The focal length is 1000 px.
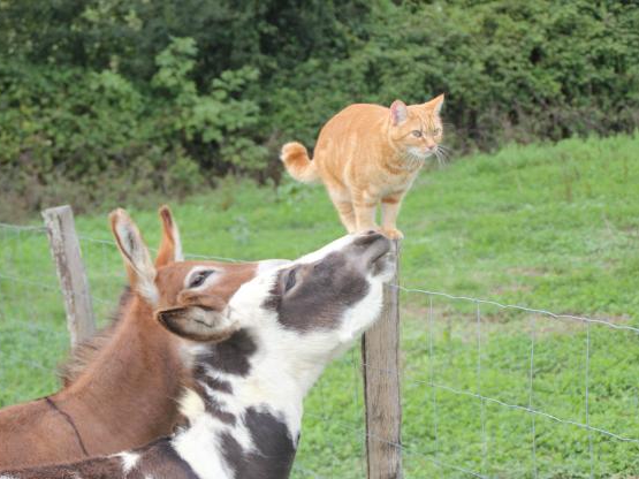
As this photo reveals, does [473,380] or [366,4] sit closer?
[473,380]

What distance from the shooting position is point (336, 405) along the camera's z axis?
6.12 metres

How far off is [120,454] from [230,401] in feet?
1.22

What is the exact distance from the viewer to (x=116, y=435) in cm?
358

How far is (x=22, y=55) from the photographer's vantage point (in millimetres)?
14893

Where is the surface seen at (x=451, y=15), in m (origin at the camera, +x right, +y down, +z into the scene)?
(2.12, -3.58, 16.07)

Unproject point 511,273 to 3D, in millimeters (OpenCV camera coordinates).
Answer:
(1549, 274, 8088)

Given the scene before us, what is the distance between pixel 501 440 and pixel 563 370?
3.23 feet

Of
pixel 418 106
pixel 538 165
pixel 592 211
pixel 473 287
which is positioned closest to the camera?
pixel 418 106

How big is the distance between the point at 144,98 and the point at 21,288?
6176 mm

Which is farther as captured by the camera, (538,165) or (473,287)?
(538,165)

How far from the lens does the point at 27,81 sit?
48.1ft

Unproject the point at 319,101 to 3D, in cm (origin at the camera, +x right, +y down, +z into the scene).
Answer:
(0, -208, 1517)

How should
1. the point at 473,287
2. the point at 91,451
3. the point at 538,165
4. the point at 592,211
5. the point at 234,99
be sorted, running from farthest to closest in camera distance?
1. the point at 234,99
2. the point at 538,165
3. the point at 592,211
4. the point at 473,287
5. the point at 91,451

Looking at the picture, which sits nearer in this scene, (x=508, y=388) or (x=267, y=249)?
(x=508, y=388)

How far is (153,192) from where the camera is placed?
14.1 m

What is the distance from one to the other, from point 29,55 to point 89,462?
516 inches

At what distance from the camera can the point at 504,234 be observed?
909 centimetres

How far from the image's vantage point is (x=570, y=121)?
47.8 ft

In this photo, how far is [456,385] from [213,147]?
32.7ft

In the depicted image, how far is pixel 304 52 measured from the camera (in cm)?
1588

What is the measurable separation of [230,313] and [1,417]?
1.05 metres

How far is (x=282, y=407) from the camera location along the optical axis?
312 centimetres
